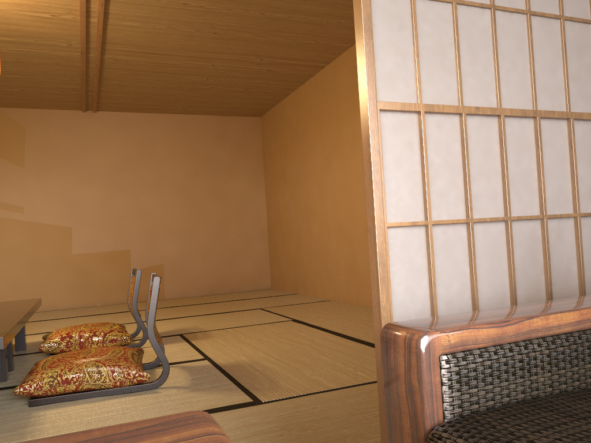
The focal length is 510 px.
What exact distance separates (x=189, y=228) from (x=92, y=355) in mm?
4457

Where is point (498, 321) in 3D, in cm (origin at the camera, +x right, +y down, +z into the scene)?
(33, 15, 84)

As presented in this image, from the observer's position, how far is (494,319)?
0.86 meters

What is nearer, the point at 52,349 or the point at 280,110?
the point at 52,349

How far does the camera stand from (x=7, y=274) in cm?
614

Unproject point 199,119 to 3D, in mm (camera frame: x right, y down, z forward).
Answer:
(-1333, -1562, 7096)

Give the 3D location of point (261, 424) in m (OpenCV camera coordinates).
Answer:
(-0.13, 0.72, 1.92)

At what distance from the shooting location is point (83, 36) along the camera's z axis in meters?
4.24

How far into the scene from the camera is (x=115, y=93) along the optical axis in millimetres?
5889

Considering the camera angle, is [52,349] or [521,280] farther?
[52,349]

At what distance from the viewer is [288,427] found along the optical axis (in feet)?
6.13

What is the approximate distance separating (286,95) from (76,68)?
246 cm

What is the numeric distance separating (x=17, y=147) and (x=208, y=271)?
9.24ft

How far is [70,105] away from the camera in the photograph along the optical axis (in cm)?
628

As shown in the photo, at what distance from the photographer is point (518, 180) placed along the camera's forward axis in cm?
322

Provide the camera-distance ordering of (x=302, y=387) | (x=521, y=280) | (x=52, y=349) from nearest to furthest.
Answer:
(x=302, y=387) < (x=521, y=280) < (x=52, y=349)

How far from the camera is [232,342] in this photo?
3.53 m

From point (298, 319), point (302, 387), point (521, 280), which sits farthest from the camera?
point (298, 319)

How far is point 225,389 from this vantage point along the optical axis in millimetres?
2410

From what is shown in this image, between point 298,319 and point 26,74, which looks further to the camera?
point 26,74

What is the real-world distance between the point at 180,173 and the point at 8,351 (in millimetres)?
4186

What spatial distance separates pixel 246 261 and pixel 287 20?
3789 millimetres

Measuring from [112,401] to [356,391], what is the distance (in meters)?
1.11
